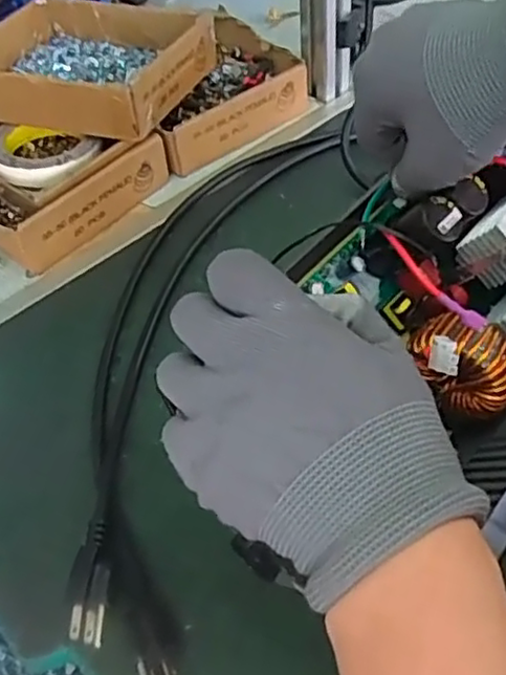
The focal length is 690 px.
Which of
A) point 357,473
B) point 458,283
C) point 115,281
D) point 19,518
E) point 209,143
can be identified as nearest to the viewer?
point 357,473

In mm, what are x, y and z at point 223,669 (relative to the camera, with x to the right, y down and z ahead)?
(-17, 187, 395)

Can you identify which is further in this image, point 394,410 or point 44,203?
point 44,203

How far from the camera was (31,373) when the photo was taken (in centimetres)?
54.0

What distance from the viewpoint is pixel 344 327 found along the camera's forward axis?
25.3 cm

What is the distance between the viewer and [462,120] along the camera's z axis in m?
0.32

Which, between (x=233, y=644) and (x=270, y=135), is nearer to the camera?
(x=233, y=644)

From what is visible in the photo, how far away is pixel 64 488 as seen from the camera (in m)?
0.48

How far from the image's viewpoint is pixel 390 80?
0.34 metres

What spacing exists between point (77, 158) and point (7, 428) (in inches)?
10.41

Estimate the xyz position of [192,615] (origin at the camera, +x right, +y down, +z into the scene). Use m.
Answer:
(-0.036, 0.163, 0.411)

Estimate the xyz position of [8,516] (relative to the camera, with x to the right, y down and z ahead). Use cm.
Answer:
(-16.3, 11.9, 46.4)

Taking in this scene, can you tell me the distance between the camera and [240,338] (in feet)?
0.80

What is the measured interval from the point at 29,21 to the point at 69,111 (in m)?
0.20

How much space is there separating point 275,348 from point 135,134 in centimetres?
43.7

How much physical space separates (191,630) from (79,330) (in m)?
0.26

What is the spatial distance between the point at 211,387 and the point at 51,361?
0.33 metres

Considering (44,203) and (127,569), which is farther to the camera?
(44,203)

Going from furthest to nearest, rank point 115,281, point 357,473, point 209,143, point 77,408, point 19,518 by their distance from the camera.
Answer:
point 209,143 > point 115,281 > point 77,408 > point 19,518 > point 357,473

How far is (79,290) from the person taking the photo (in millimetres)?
594

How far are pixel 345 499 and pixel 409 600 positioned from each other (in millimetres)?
35

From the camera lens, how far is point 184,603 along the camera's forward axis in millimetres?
414

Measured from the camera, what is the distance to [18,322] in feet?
1.89
